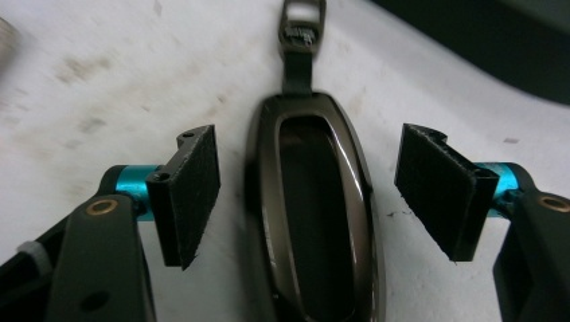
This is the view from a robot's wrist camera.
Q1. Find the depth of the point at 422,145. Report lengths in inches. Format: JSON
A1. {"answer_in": 3.2}

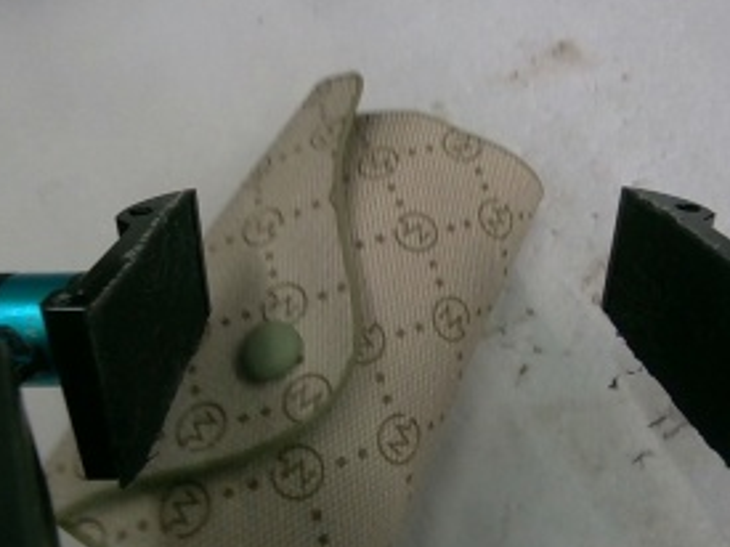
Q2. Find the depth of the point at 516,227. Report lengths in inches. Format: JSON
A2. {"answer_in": 4.8}

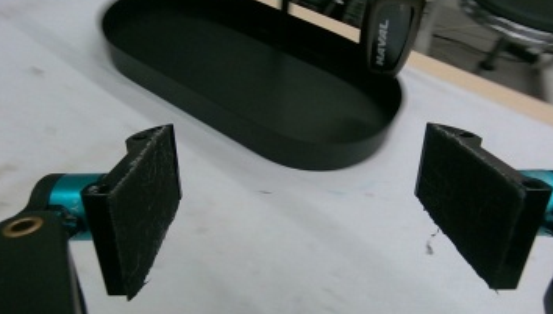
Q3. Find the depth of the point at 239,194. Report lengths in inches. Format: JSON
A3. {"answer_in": 9.2}

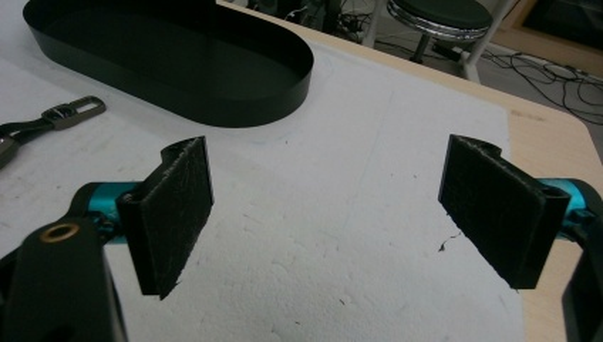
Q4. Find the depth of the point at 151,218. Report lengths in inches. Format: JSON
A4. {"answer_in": 2.8}

